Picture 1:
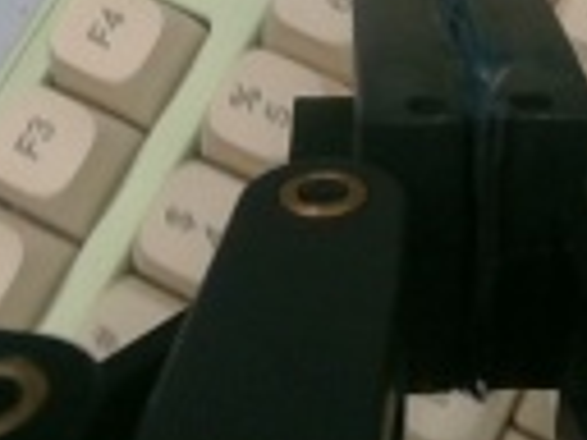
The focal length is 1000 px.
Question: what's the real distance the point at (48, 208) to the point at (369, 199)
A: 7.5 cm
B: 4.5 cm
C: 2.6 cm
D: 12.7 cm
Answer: A: 7.5 cm

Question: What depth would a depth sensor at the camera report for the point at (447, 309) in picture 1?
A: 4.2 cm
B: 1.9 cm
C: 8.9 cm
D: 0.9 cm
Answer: C: 8.9 cm

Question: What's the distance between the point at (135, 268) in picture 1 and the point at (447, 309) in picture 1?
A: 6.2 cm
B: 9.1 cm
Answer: A: 6.2 cm

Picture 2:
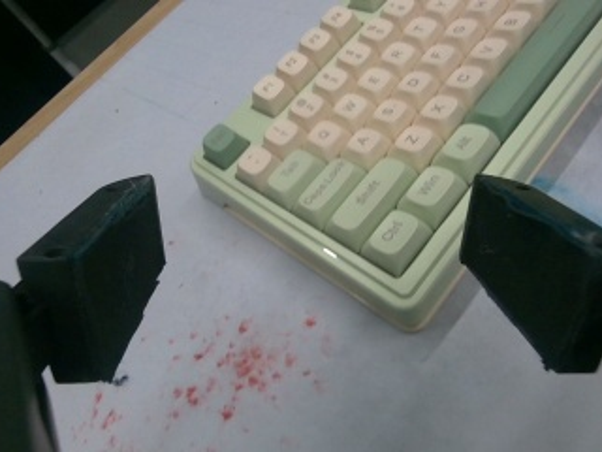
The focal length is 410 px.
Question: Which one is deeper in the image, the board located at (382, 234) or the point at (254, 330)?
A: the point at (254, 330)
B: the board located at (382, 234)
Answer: A: the point at (254, 330)

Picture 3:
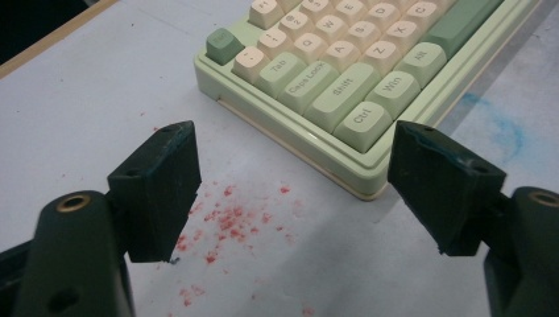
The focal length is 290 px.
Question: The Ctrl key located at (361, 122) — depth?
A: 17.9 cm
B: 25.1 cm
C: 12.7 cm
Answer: C: 12.7 cm

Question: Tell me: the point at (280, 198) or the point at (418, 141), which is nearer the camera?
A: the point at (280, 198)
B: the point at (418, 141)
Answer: B: the point at (418, 141)

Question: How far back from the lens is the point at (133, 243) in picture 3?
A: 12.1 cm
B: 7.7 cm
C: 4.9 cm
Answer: B: 7.7 cm

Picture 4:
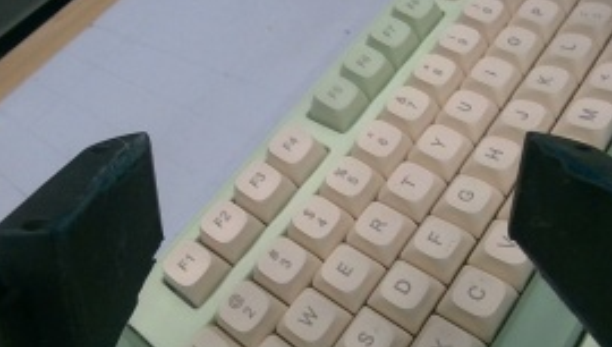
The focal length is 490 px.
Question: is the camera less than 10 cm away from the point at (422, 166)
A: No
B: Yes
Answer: A: No

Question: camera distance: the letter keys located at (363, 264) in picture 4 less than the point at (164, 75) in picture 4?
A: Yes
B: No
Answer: A: Yes

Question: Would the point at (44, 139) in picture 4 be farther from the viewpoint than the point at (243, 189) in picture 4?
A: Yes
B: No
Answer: A: Yes

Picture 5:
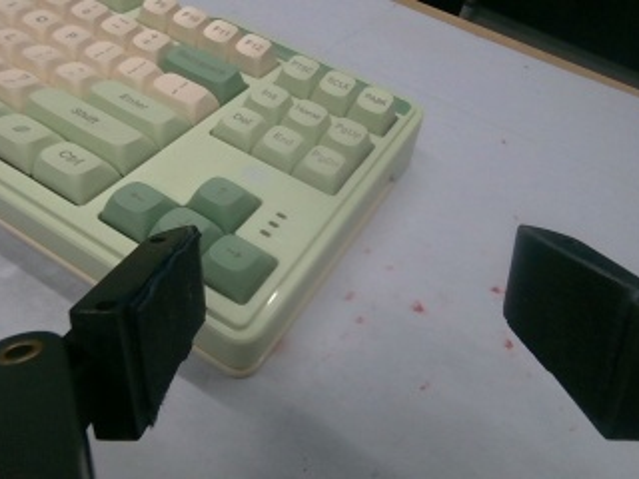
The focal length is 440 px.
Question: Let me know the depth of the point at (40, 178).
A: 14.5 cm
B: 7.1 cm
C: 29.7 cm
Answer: A: 14.5 cm

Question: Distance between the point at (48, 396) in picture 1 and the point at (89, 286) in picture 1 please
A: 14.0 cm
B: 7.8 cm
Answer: B: 7.8 cm

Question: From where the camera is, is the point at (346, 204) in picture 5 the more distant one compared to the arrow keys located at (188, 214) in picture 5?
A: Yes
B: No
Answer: A: Yes

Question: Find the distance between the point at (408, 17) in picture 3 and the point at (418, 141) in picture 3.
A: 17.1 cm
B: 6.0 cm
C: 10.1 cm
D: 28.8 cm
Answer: C: 10.1 cm

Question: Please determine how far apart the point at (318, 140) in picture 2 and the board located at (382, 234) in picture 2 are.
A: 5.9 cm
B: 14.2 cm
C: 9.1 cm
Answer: A: 5.9 cm

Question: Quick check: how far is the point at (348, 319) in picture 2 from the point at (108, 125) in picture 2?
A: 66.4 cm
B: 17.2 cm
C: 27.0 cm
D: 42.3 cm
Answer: C: 27.0 cm

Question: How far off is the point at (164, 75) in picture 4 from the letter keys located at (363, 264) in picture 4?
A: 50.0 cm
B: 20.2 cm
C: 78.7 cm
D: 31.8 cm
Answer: B: 20.2 cm

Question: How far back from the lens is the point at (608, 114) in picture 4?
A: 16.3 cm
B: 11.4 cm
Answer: A: 16.3 cm

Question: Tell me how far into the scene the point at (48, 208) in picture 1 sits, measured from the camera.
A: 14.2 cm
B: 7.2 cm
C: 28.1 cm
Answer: A: 14.2 cm

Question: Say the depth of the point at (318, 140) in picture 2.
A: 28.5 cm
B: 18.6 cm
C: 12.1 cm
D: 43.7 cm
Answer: B: 18.6 cm

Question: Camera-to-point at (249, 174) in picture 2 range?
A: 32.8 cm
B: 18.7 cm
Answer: B: 18.7 cm

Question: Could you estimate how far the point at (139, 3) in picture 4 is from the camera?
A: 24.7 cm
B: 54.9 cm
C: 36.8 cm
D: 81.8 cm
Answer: C: 36.8 cm

